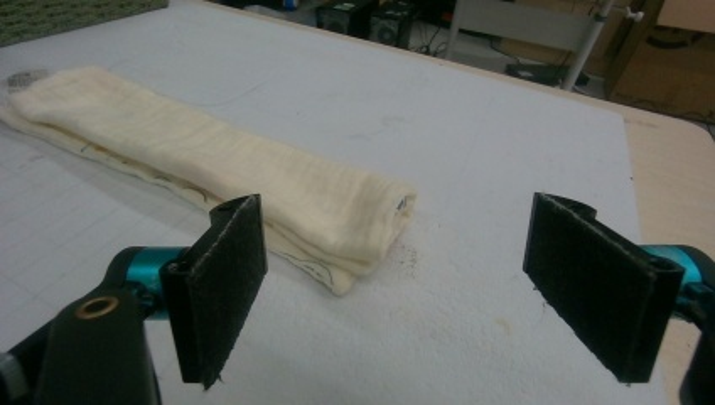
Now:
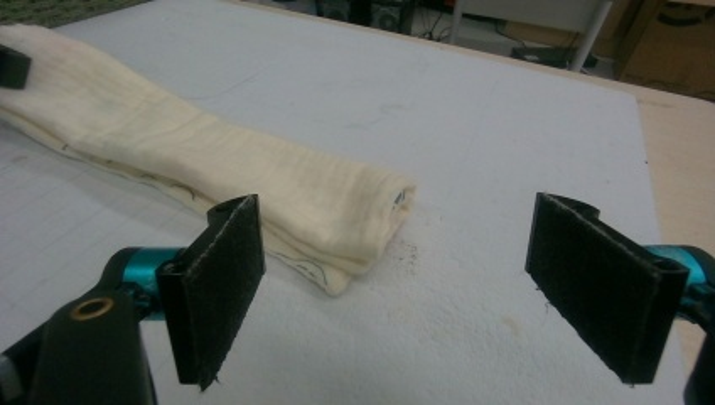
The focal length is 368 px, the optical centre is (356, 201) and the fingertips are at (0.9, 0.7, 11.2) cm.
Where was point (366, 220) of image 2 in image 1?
[371, 224]
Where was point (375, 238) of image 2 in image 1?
[379, 241]
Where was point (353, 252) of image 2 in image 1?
[357, 254]
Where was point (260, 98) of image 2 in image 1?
[267, 107]
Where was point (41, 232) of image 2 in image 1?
[60, 228]
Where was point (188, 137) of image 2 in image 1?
[202, 142]
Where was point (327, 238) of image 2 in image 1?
[333, 241]
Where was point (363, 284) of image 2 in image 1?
[366, 285]
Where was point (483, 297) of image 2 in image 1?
[478, 299]
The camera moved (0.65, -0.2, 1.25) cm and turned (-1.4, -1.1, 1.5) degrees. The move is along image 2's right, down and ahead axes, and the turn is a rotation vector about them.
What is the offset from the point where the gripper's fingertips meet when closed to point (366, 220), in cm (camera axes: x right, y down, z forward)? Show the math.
Match in image 1: (371, 224)
Lens distortion: small, but there's too little parallax to triangulate reliably
Depth by eye ≈ 17.6 cm
Right of the camera = (x − centre x) × depth / focal length = (366 − 356) × 17.6 / 368 = 0.5 cm
Down from the camera = (y − centre y) × depth / focal length = (220 − 201) × 17.6 / 368 = 0.9 cm
Offset = (right, down, depth) − fingertips = (0.5, 0.9, 17.6) − (0.9, 0.7, 11.2) = (-0.4, 0.2, 6.4) cm
Between the fingers? no
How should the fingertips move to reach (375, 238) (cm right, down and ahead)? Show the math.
Match in image 1: (379, 241)
Lens distortion: small
Without the rotation = (379, 241) rotated by (1.4, 1.1, -1.5) degrees = (387, 231)
Parallax in x = 387 − 375 = 12 px
Pixels from centre = 387 − 356 = 31 px
Depth = (focal length × move right − pixels from centre × move ahead) / parallax = (368 × 0.65 − 31 × 1.25) / 12 = (239.2 − 38.75) / 12 = 200.45 / 12 = 16.7 cm
Right of the camera = (x − centre x) × depth / focal length = (375 − 356) × 16.7 / 368 = 0.9 cm
Down from the camera = (y − centre y) × depth / focal length = (238 − 201) × 16.7 / 368 = 1.7 cm
Offset = (right, down, depth) − fingertips = (0.9, 1.7, 16.7) − (0.9, 0.7, 11.2) = (0.0, 1.0, 5.5) cm
Between the fingers? no
